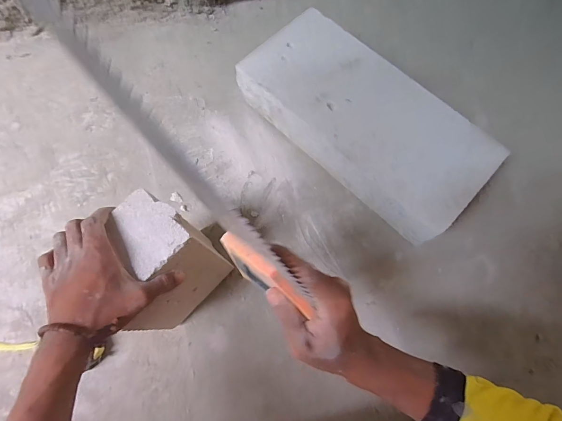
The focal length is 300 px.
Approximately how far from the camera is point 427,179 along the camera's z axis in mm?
475

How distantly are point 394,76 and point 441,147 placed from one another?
0.526ft

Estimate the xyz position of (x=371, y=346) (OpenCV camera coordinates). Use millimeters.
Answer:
(96, 142, 315)

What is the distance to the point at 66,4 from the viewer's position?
669 mm

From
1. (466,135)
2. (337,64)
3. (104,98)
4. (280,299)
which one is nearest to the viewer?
(280,299)

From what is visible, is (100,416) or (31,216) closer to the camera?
(100,416)

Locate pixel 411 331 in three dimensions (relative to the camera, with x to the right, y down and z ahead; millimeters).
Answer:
(223, 206, 509)

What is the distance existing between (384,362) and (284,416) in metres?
0.27

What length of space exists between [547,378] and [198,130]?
2.524 feet

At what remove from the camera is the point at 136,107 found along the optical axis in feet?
2.24

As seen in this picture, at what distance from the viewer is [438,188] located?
0.47 m

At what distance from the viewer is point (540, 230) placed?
1.768ft

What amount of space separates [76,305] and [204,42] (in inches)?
24.55

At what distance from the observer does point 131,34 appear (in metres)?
0.75

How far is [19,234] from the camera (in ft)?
1.93

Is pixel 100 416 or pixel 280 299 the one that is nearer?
pixel 280 299

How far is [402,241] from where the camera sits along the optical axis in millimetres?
548

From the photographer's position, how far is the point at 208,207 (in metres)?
0.59

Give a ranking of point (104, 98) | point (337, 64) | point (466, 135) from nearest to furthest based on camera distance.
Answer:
point (466, 135) → point (337, 64) → point (104, 98)

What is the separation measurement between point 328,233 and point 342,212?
0.05 meters

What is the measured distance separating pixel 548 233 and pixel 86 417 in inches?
33.17

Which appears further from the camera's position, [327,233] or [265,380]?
[327,233]

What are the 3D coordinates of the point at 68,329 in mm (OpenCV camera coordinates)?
(-191, 107, 289)
